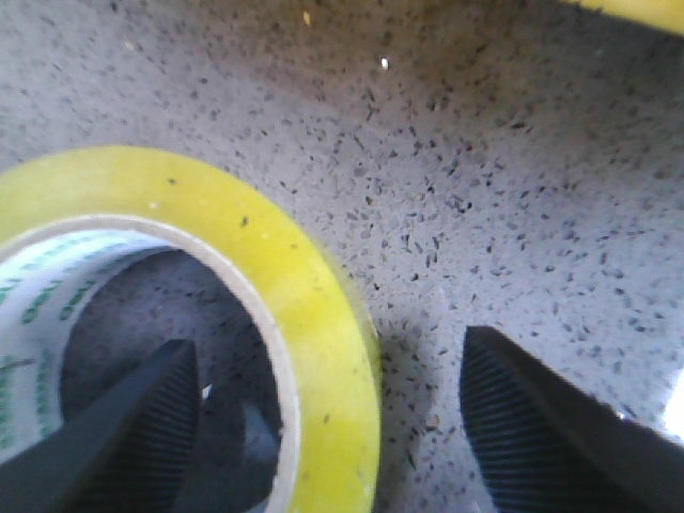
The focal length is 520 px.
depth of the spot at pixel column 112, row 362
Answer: 15.9 centimetres
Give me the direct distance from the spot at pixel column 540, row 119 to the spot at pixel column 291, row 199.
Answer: 7.6 centimetres
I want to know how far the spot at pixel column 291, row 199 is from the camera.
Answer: 15.9 centimetres
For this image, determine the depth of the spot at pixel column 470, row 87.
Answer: 15.4 centimetres
